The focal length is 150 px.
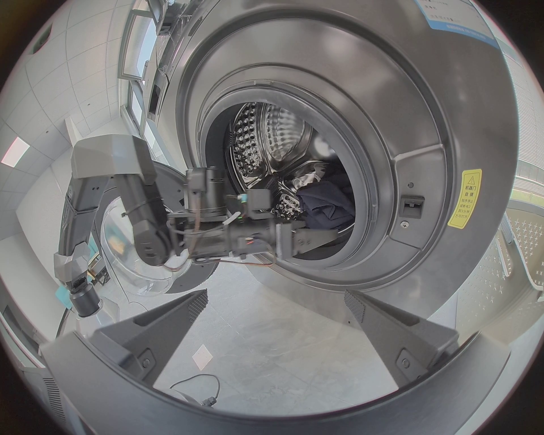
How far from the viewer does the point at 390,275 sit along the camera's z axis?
0.161 meters

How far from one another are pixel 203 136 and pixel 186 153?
0.376ft

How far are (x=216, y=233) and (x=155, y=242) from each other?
8.5cm

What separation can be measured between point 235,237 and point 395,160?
18.6cm

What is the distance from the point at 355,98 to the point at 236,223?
181 millimetres

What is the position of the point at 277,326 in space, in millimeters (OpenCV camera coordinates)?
(17, 411, 468)

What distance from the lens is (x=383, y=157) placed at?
98 millimetres

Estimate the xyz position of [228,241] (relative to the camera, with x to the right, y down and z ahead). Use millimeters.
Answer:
(-57, 32, 182)

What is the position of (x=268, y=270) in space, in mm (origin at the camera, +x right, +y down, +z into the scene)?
(-14, 173, 458)

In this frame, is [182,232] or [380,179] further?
[182,232]

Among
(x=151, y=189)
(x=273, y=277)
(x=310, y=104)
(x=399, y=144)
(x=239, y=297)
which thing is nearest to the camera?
(x=399, y=144)

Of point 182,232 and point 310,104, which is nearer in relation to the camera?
point 310,104

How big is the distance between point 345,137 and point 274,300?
2.062ft

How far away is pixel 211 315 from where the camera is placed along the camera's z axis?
1.965 feet

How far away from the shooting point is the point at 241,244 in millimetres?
185

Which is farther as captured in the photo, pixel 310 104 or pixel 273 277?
pixel 273 277

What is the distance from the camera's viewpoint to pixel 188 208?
18.3cm

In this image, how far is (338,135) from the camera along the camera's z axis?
0.357ft

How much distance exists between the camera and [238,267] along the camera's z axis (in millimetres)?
827

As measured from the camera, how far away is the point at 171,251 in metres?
0.175

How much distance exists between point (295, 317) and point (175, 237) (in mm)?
508

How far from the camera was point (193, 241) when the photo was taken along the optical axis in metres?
0.174

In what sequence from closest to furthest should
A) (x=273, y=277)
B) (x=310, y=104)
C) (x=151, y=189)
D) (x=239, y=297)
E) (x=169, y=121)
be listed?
(x=310, y=104) → (x=151, y=189) → (x=169, y=121) → (x=273, y=277) → (x=239, y=297)
